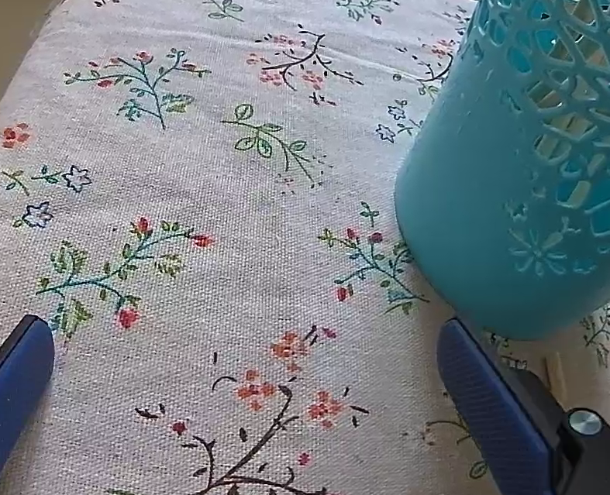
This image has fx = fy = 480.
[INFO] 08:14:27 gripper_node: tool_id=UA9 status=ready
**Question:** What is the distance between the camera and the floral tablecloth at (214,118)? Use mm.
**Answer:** 170

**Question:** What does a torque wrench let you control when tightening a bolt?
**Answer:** It lets you control how much turning force is applied to the bolt.

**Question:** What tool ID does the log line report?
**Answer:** The log line reports the tool ID UA9.

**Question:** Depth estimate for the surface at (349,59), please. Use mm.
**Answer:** 218

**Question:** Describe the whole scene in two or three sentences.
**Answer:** A pale cloth printed with small flowers and leafy sprigs covers the surface. A teal container with a cut-out pattern stands at the upper right, and two blue-padded gripper fingers reach in from the left and right edges.

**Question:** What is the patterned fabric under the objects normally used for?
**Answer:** Fabric like this is normally used to cover and decorate a surface such as a table.

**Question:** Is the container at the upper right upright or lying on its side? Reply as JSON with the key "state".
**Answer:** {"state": "upright"}

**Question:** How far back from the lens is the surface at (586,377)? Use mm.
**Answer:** 162

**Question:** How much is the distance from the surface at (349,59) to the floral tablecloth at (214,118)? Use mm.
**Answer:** 86

